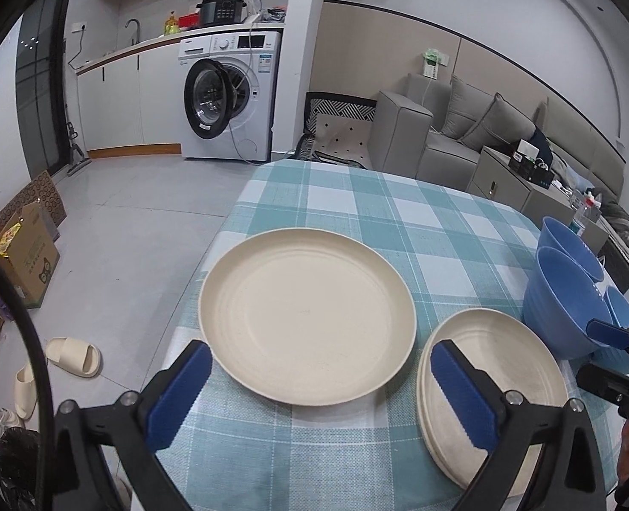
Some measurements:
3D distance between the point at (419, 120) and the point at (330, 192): 38.4in
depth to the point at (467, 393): 2.8in
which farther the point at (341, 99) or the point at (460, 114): the point at (341, 99)
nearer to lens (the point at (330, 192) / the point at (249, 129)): the point at (330, 192)
